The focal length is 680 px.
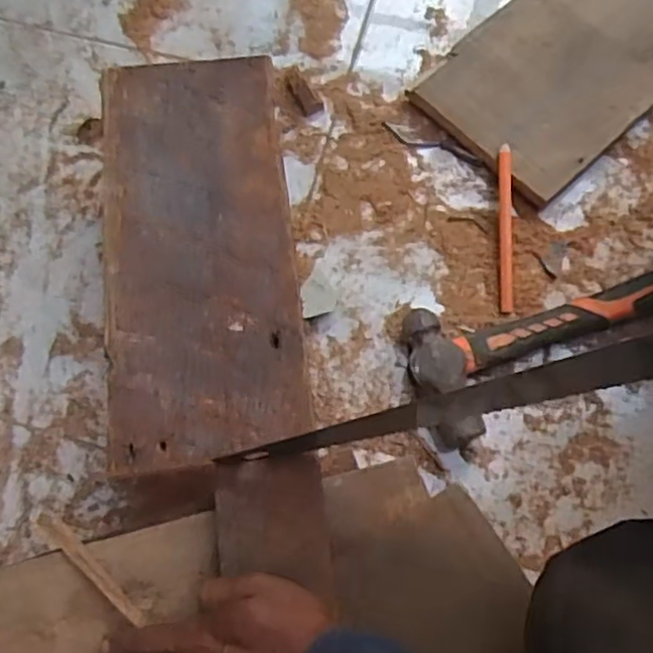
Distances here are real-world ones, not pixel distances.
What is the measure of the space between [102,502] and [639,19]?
688 millimetres

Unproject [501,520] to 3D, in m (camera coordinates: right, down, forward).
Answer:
(0.145, 0.161, 0.560)

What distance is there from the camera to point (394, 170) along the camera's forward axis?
0.66m

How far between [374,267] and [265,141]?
6.00 inches

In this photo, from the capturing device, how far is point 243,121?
579mm

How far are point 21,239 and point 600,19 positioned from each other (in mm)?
614

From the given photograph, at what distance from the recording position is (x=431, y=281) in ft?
2.06

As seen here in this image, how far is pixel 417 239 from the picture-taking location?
638mm

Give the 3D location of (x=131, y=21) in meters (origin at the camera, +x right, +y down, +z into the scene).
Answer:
(-0.208, -0.326, 0.723)

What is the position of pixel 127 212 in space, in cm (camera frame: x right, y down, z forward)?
(-16.3, -9.4, 55.3)

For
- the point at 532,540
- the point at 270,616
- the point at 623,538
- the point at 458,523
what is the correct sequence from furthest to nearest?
the point at 532,540 > the point at 458,523 > the point at 270,616 > the point at 623,538

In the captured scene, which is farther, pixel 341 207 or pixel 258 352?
pixel 341 207

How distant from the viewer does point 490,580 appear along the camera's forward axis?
45.2 centimetres

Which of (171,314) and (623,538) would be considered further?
(171,314)

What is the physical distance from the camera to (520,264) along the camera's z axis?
62.8 cm

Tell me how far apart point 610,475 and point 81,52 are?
2.172 feet

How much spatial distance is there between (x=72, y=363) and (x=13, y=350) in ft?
0.18

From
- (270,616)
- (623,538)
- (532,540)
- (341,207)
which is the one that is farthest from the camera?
(341,207)

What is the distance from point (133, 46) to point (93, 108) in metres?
0.09

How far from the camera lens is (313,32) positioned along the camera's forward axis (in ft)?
2.34

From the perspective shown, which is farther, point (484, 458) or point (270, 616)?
point (484, 458)

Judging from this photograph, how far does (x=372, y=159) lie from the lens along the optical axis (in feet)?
2.18

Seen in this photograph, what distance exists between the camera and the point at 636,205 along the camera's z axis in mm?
644
